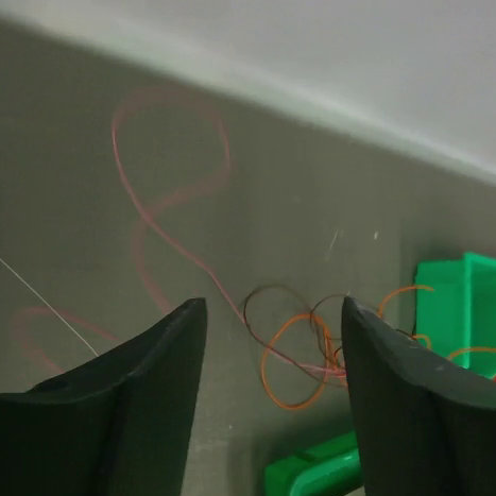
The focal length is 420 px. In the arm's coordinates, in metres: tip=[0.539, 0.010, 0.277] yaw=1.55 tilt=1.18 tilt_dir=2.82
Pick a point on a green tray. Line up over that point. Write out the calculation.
Green tray: at (307, 480)
Where the gripper would land: (105, 329)
Error right in the image: about 0.173 m
Error up in the image: about -0.130 m
Image right, in the arm's axes = (cos(yaw), sin(yaw)) = (cos(1.55), sin(1.55)) = (0.021, 1.000)
Image up, in the arm's axes = (-sin(yaw), cos(yaw)) = (-1.000, 0.021)
Move = error right * image right + error up * image up = 0.173 * (0.021, 1.000) + (-0.130) * (-1.000, 0.021) = (0.134, 0.170) m
Target = tip + move = (0.539, 0.010) + (0.134, 0.170) = (0.673, 0.180) m
Distance to move = sqrt(0.134^2 + 0.170^2) = 0.216 m
Lined up to begin with (within 0.02 m)? 0.216 >= 0.02, so no
